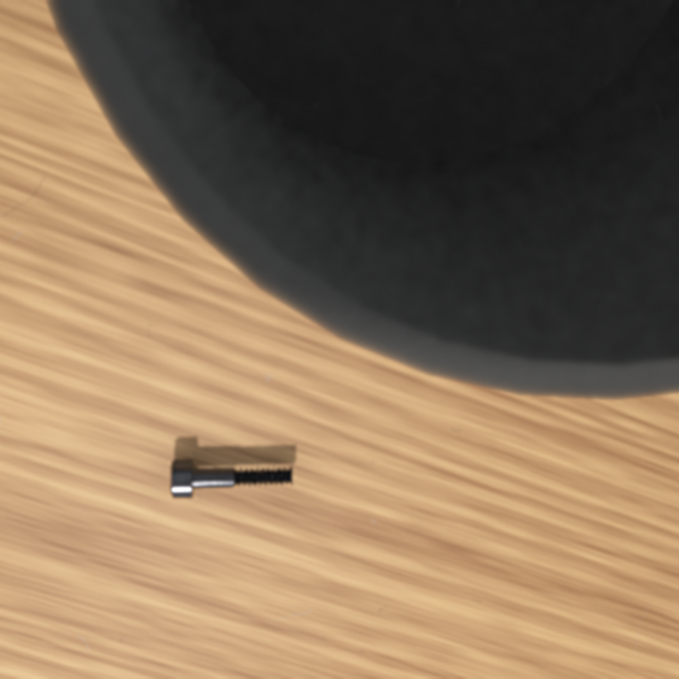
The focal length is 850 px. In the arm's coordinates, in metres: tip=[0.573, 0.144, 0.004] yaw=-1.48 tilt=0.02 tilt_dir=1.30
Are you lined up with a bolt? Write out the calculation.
Bolt: pixel (219, 477)
Where the gripper would land: (249, 356)
Error right in the picture ≈ -0.006 m
Error up in the picture ≈ -0.024 m
Picture right, in the arm's axes = (cos(yaw), sin(yaw)) = (cos(-1.48), sin(-1.48)) = (0.091, -0.996)
Picture up, in the arm's axes = (-sin(yaw), cos(yaw)) = (0.996, 0.091)
Move = error right · picture right + error up · picture up = -0.006 · (0.091, -0.996) + (-0.024) · (0.996, 0.091) = (-0.024, 0.004) m
Goal = tip + move = (0.573, 0.144) + (-0.024, 0.004) = (0.549, 0.148) m
Distance to move = √((-0.024)² + 0.004²) = 0.024 m
Lined up (within 0.02 m)? 0.024 ≥ 0.02, so no
